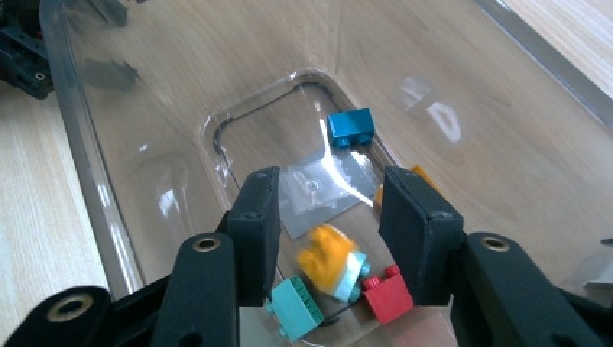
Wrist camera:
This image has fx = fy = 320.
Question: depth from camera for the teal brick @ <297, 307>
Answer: About 183 mm.

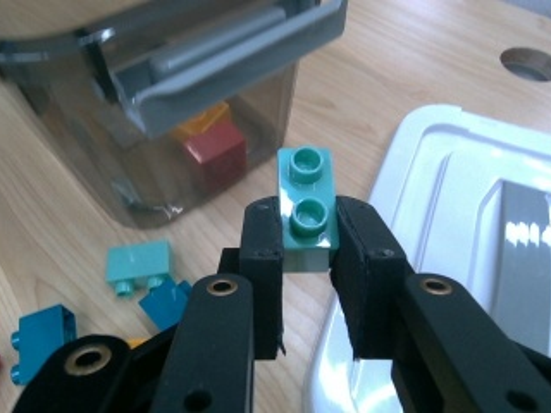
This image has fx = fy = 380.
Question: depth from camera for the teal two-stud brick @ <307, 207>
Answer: About 97 mm.

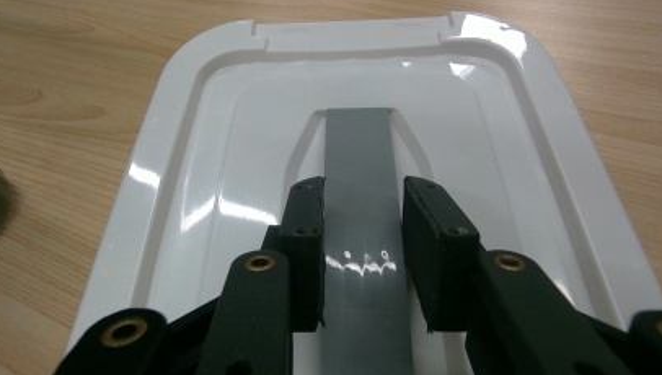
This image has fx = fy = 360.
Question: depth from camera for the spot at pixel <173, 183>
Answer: About 151 mm.

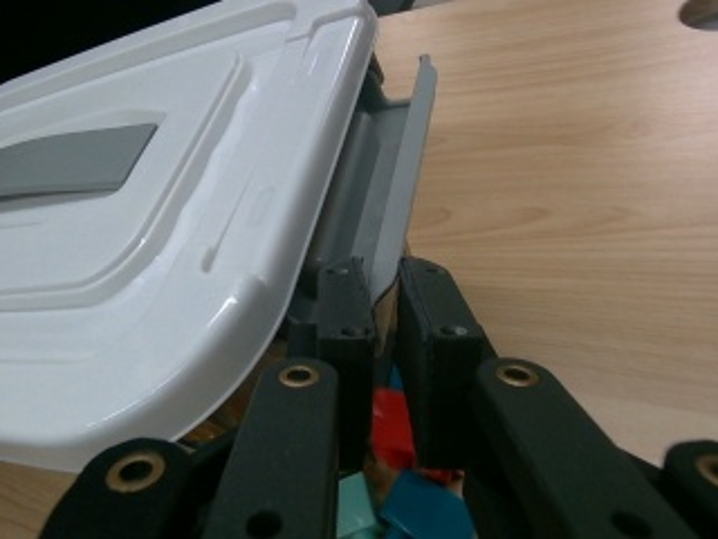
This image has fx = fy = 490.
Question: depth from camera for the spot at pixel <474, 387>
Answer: About 72 mm.

